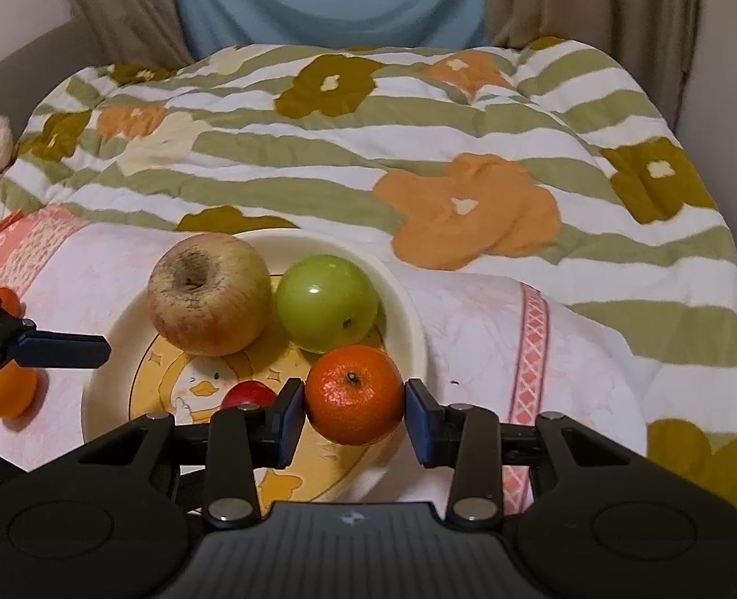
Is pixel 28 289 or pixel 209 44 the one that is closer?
pixel 28 289

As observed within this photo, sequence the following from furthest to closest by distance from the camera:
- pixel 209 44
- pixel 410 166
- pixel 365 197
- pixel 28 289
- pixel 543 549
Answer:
pixel 209 44
pixel 410 166
pixel 365 197
pixel 28 289
pixel 543 549

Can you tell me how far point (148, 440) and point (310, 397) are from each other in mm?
62

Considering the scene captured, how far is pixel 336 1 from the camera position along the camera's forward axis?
114.1 centimetres

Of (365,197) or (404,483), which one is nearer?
(404,483)

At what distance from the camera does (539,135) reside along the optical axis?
62.0cm

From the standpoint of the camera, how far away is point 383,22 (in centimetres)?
117.1

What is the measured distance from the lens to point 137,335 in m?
0.25

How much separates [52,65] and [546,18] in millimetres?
1634

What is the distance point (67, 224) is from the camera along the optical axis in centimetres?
39.7

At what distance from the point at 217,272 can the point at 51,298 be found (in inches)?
9.54

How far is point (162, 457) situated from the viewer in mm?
74

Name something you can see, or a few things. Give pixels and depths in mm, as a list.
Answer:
- pink-patterned cloth [485,332]: 240 mm
- mandarin [355,393]: 128 mm

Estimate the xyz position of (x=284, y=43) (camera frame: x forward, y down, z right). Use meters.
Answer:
(1.297, -0.937, -0.299)

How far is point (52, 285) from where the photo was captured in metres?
0.32

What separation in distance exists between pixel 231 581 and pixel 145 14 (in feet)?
5.58

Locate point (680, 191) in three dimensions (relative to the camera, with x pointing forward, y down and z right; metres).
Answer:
(0.506, -0.166, 0.495)

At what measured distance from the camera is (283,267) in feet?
0.90
